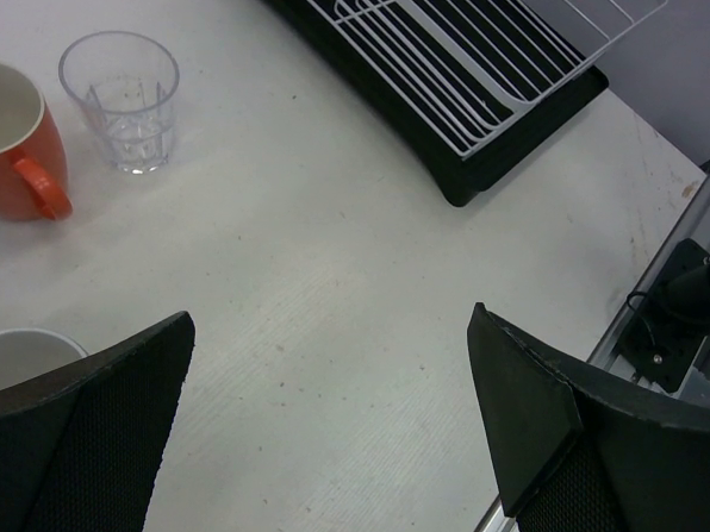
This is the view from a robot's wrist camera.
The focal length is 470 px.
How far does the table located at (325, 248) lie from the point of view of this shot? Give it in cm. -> 43.3cm
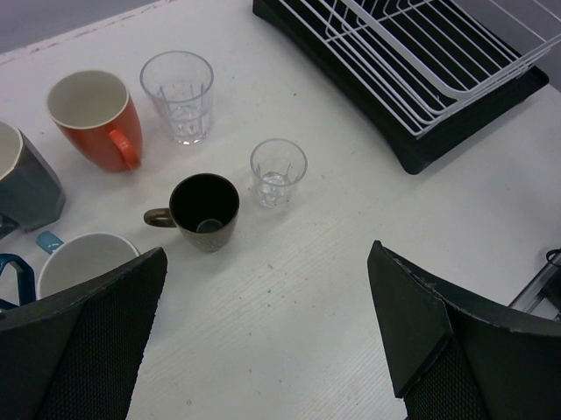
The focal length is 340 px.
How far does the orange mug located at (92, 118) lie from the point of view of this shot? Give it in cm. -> 38.0cm
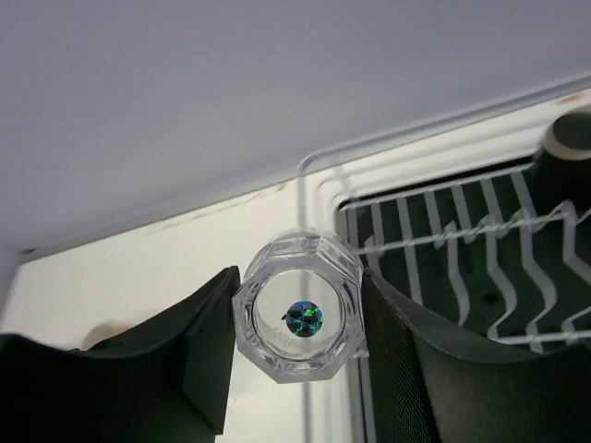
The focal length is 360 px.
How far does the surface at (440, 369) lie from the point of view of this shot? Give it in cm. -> 6.6cm
